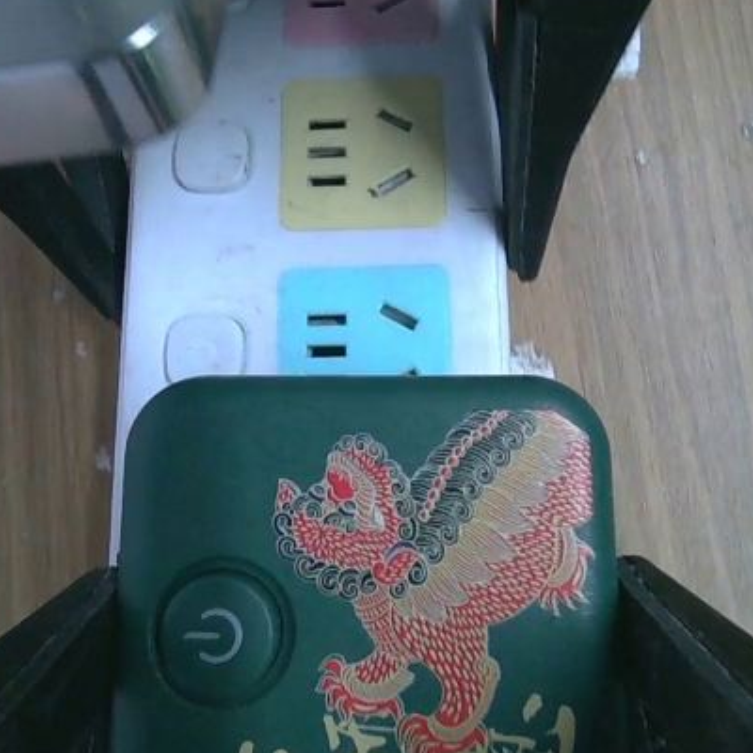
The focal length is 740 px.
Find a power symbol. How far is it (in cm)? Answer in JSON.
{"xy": [217, 637], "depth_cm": 7.3}
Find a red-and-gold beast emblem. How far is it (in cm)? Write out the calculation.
Position in the image: (433, 573)
Edges: (426, 460), (482, 742)
Size in pixels = sqrt((482 - 426)^2 + (742 - 460)^2) = 288 px
Physical size: about 2.8 cm
Depth = focal length * physical size / size in pixels = 740 * 2.8 / 288 = 7.2 cm
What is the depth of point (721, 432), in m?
0.17
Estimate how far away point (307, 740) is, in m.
0.07
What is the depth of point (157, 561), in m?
0.07
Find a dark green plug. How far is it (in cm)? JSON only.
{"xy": [364, 452], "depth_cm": 7.6}
